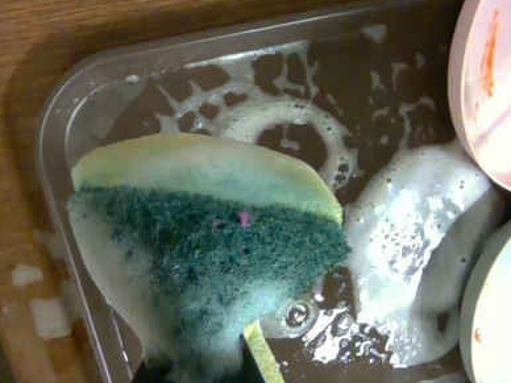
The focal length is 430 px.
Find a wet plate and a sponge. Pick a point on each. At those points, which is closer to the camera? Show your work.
Wet plate: at (314, 84), depth ≈ 24.3 cm
Sponge: at (206, 216), depth ≈ 7.7 cm
Compare the depths: 7.7 < 24.3
Closer: sponge
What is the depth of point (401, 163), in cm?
26.9
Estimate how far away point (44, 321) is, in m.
0.239
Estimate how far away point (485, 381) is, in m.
0.311
